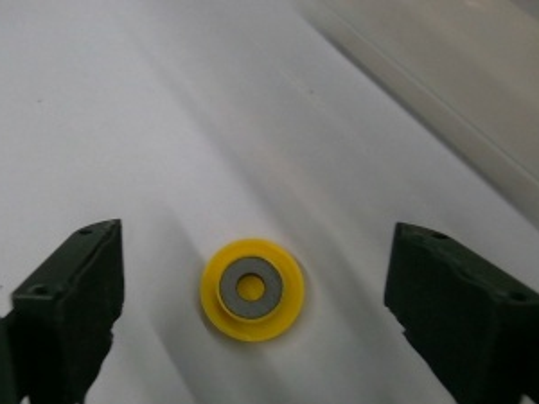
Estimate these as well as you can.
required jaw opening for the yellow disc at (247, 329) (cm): 2.9
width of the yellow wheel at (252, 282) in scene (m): 0.029
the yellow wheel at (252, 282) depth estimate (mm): 115
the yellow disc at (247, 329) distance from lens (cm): 11.0
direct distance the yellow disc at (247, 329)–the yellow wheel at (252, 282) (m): 0.013
